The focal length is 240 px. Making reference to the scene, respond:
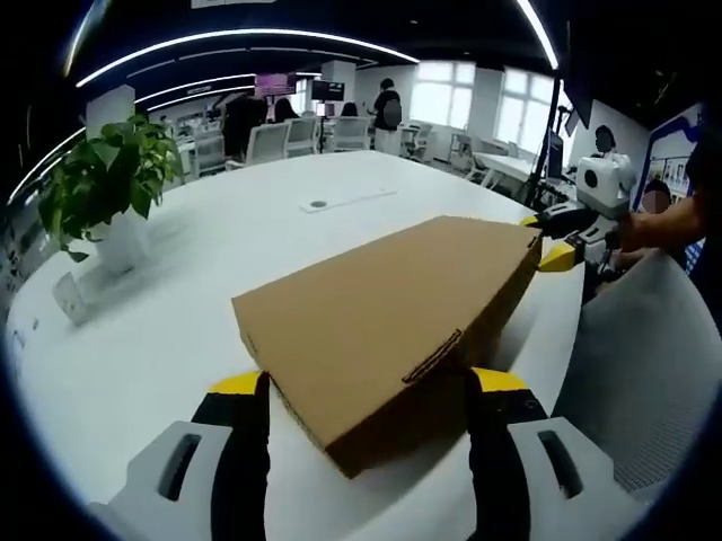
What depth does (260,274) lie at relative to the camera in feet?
1.115

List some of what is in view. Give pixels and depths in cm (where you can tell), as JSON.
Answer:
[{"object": "shoe box", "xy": [384, 316], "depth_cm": 12.7}, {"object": "white desk", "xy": [135, 338]}]

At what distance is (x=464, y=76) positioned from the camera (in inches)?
145.20

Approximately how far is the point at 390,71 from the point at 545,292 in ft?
22.543

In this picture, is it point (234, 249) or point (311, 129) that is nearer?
point (234, 249)

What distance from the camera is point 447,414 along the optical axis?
0.196 meters

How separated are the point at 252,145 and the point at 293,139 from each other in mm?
876

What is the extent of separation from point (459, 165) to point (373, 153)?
4139 mm

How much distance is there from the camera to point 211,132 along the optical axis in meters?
2.087

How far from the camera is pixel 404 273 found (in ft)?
0.537

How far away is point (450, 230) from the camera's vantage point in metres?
0.229

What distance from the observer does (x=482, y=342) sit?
129 mm

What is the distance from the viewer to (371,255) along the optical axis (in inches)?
7.77

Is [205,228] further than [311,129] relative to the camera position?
No

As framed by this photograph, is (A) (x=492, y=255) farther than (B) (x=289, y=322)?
Yes

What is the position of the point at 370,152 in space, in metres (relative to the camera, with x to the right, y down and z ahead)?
(0.007, -0.623, 1.184)

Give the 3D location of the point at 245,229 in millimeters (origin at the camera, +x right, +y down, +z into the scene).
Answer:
(-257, -80, 444)
